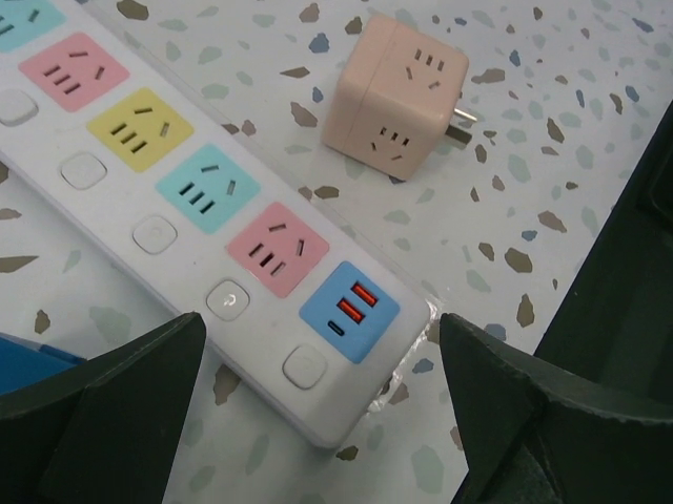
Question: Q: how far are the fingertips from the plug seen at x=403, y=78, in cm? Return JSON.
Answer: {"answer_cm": 12.4}

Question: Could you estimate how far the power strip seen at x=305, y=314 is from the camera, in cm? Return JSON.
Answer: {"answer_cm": 17.3}

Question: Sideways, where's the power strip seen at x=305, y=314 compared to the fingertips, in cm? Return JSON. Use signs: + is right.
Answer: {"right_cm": -0.8}

